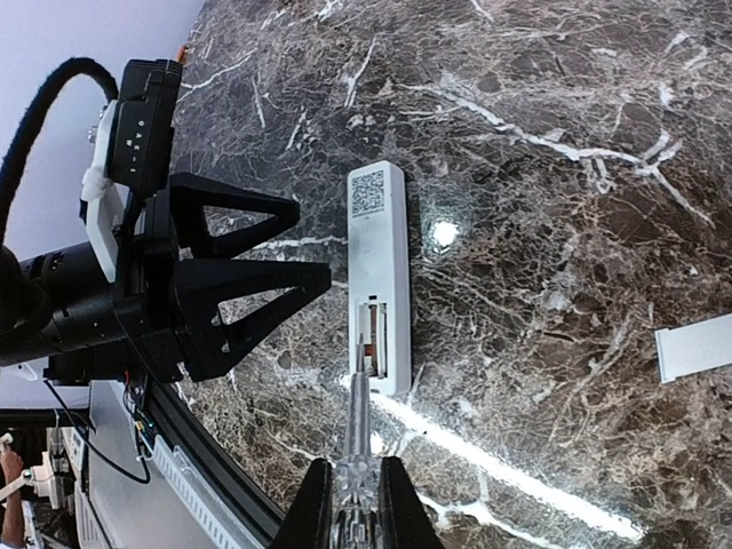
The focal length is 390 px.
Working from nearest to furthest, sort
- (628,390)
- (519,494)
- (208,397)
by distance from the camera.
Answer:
(628,390) → (519,494) → (208,397)

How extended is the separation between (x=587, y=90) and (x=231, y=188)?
0.714 feet

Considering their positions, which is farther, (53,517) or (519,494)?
(53,517)

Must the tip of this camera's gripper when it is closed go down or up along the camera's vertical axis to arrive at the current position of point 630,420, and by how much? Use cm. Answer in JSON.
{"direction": "down", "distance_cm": 2.2}

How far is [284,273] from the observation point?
0.187 metres

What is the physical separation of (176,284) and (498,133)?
20.0cm

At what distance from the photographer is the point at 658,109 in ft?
0.523

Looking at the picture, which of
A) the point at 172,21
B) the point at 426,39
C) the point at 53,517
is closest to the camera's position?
the point at 426,39

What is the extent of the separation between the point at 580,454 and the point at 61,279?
0.927ft

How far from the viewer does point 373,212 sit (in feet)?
0.812

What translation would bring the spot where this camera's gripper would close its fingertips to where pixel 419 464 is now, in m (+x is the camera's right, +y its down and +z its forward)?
(0.040, 0.069, 0.134)

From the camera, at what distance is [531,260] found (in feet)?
0.664

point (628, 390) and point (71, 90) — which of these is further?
point (71, 90)

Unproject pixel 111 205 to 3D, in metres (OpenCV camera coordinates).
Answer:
(-0.104, -0.030, 0.143)

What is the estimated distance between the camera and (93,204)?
132mm

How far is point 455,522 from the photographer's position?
0.206m

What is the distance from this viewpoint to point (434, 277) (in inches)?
9.43

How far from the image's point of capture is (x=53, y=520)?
2451 millimetres

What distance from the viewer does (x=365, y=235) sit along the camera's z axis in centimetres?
24.9

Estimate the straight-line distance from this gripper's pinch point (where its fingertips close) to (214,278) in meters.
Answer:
0.107

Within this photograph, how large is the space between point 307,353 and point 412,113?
19.6 cm

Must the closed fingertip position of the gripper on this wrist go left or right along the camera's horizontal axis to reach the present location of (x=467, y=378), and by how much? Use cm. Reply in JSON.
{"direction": "right", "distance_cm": 6.5}

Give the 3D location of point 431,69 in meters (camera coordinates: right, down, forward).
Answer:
(0.056, -0.151, 0.256)

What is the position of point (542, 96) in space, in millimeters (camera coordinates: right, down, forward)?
(115, -109, 204)

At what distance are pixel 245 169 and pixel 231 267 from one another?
0.793 feet

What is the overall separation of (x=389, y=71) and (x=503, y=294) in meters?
0.194

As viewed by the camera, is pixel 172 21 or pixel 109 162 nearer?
pixel 109 162
